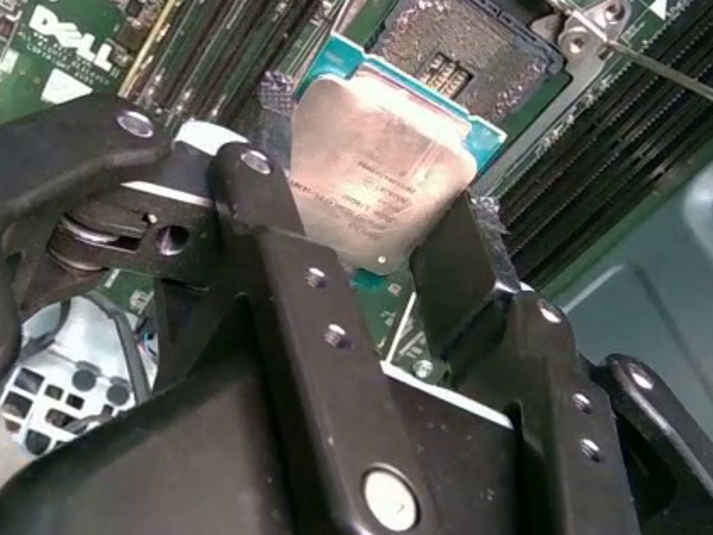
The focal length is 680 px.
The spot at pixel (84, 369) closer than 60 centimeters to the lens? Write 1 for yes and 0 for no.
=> 1
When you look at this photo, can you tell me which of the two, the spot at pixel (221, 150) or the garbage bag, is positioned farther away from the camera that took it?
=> No garbage bag in view, so I can't say.
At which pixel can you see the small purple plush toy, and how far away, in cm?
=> I'd need a view that shows the small purple plush toy, and this one doesn't.
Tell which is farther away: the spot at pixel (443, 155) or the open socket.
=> The open socket
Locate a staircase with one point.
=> I can't find the staircase in this picture.
